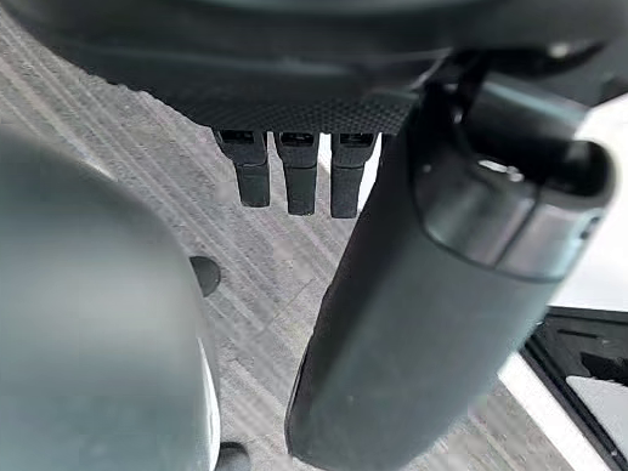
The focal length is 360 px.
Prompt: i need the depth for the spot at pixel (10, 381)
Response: Looks like 49 millimeters.

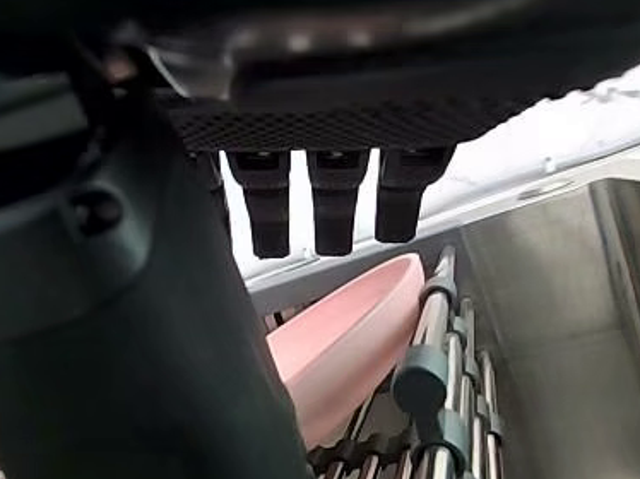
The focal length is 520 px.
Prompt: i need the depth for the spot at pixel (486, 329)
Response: Looks like 287 millimeters.

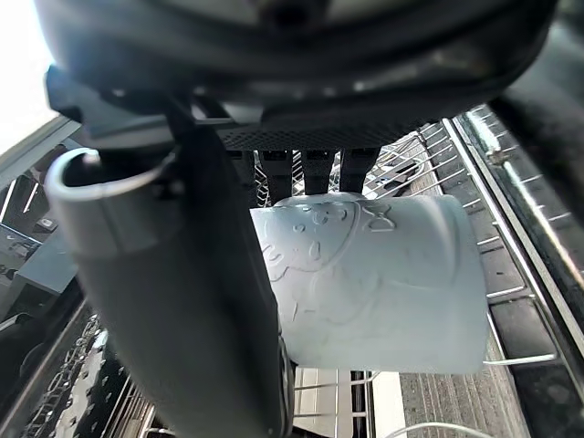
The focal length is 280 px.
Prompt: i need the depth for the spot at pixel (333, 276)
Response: Looks like 95 millimeters.

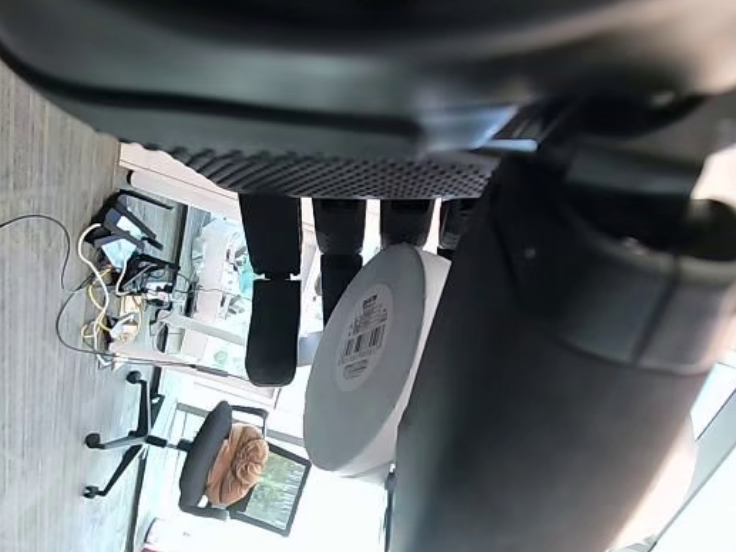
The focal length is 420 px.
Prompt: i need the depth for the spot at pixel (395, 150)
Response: Looks like 52 millimeters.

